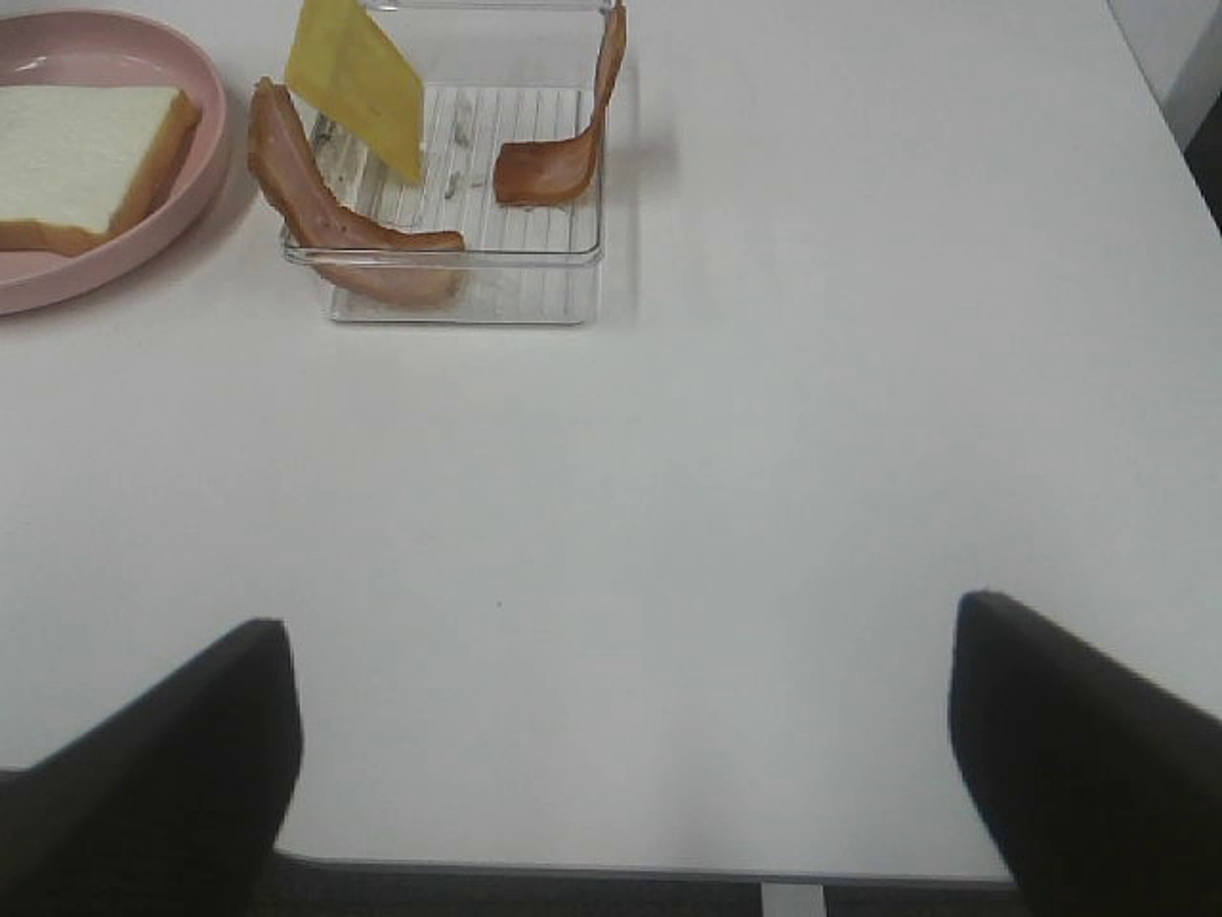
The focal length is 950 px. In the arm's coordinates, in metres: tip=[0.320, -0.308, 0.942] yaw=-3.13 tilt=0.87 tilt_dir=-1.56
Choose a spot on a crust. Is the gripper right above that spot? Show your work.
Crust: at (20, 234)
Spot straight below the gripper: (591, 842)
Error right in the image ≈ -0.261 m
Error up in the image ≈ 0.256 m
Image right, in the arm's axes = (cos(yaw), sin(yaw)) = (cos(-3.13), sin(-3.13)) = (-1.000, -0.012)
Image up, in the arm's axes = (-sin(yaw), cos(yaw)) = (0.012, -1.000)
Move = error right × image right + error up × image up = -0.261 × (-1.000, -0.012) + 0.256 × (0.012, -1.000) = (0.264, -0.253) m
Goal = tip + move = (0.320, -0.308) + (0.264, -0.253) = (0.584, -0.561) m
Length of the move = √(0.264² + (-0.253)²) = 0.366 m
Lined up (within 0.02 m)? 0.366 ≥ 0.02, so no
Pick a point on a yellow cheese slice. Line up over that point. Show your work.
Yellow cheese slice: at (346, 67)
Spot straight below the gripper: (591, 842)
Error right in the image ≈ -0.118 m
Error up in the image ≈ 0.334 m
Image right, in the arm's axes = (cos(yaw), sin(yaw)) = (cos(-3.13), sin(-3.13)) = (-1.000, -0.012)
Image up, in the arm's axes = (-sin(yaw), cos(yaw)) = (0.012, -1.000)
Move = error right × image right + error up × image up = -0.118 × (-1.000, -0.012) + 0.334 × (0.012, -1.000) = (0.122, -0.333) m
Goal = tip + move = (0.320, -0.308) + (0.122, -0.333) = (0.442, -0.641) m
Length of the move = √(0.122² + (-0.333)²) = 0.355 m
Lined up before the move (within 0.02 m)? 0.355 ≥ 0.02, so no
